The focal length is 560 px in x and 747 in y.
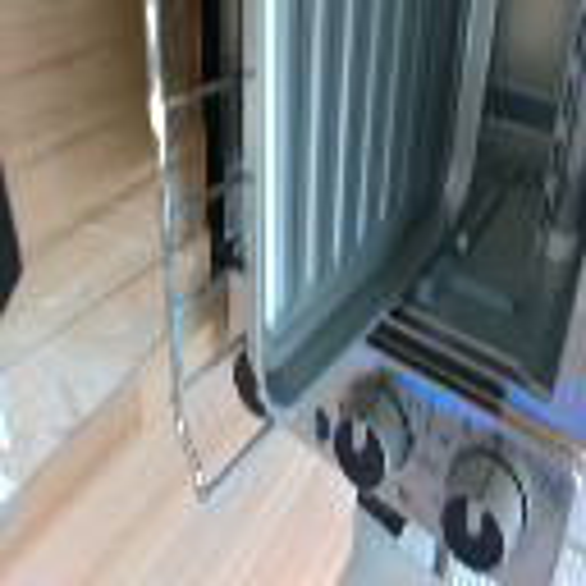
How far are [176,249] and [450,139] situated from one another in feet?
0.554

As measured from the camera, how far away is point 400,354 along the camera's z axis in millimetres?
282

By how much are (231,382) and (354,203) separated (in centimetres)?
17.0

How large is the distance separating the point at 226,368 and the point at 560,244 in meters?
0.212

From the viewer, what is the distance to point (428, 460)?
284mm

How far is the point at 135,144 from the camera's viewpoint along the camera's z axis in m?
0.276

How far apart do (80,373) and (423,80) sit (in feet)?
0.669

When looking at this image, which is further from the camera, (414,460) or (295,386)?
(414,460)

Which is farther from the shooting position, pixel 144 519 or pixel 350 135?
pixel 144 519

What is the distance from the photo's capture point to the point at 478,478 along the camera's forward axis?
0.842ft

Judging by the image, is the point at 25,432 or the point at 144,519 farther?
the point at 144,519

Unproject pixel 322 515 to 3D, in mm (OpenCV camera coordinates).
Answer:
(30, 174, 587)

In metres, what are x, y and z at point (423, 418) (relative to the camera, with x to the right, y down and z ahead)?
(0.064, 0.047, 0.280)

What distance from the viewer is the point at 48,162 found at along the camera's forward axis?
9.42 inches

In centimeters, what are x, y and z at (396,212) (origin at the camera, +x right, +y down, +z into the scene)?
(5.4, -3.1, 29.6)

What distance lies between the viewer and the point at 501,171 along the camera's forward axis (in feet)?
1.249

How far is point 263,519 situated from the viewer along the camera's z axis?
47.5 centimetres

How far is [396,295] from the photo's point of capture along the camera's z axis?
0.909ft

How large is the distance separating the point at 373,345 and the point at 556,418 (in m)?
0.086

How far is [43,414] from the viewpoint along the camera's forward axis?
26.5cm
